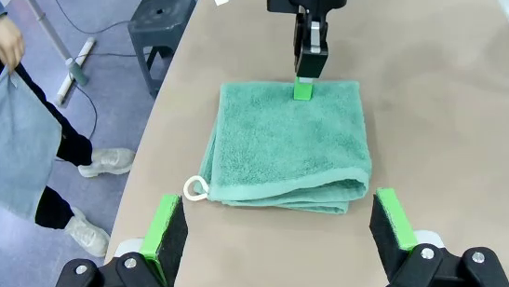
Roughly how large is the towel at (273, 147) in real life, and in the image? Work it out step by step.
Physical size ≈ 19.5 cm
Opposite edges: (207, 147), (367, 147)
Apparent size = 367 − 207 = 160 px
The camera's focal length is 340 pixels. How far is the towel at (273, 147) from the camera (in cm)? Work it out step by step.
Depth = focal length × physical size ÷ apparent size = 340 × 19.5 ÷ 160 = 41.4 cm
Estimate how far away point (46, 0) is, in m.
2.40
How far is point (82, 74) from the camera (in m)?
1.68
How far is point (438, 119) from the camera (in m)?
0.42
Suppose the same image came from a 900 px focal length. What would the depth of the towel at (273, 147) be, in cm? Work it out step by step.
Depth = focal length × physical size ÷ apparent size = 900 × 19.5 ÷ 160 = 109.7 cm
